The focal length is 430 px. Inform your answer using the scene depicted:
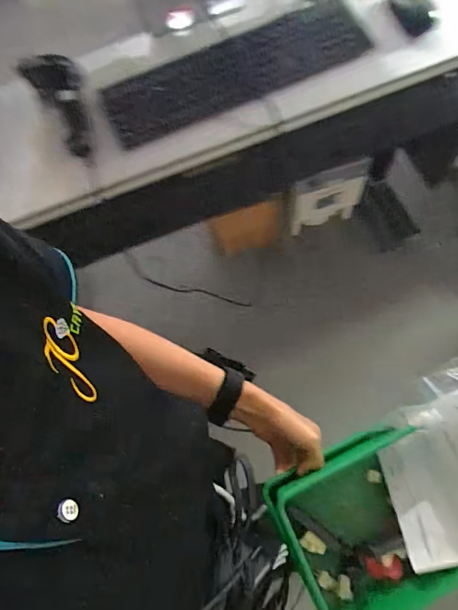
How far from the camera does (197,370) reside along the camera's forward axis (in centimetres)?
48.0

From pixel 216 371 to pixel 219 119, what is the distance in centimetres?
46.2

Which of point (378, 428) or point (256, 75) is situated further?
point (256, 75)

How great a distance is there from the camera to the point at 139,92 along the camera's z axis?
2.415 ft

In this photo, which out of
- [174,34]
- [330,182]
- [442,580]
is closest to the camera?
[442,580]

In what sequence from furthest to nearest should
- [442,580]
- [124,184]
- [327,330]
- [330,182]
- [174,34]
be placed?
1. [327,330]
2. [330,182]
3. [174,34]
4. [124,184]
5. [442,580]

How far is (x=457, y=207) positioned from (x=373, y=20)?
0.912 m

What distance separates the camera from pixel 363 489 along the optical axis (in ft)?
1.636

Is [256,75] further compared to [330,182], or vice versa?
[330,182]

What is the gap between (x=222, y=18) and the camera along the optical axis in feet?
2.692

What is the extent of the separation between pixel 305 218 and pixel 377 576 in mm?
1240

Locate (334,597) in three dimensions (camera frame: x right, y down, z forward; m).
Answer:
(0.113, 0.312, 0.461)

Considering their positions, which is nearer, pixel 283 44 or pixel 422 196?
pixel 283 44

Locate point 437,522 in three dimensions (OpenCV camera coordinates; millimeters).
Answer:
(221, 230, 456)

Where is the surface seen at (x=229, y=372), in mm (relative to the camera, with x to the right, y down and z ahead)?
(0, 77, 490)

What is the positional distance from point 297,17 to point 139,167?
43.1 cm

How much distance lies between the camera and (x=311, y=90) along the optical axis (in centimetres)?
71.3

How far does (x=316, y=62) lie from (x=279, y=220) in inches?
24.16

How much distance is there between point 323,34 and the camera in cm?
77.6

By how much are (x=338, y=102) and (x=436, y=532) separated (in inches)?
24.99

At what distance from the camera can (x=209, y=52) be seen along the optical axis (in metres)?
0.743

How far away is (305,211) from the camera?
1499 mm

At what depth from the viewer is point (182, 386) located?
474 millimetres
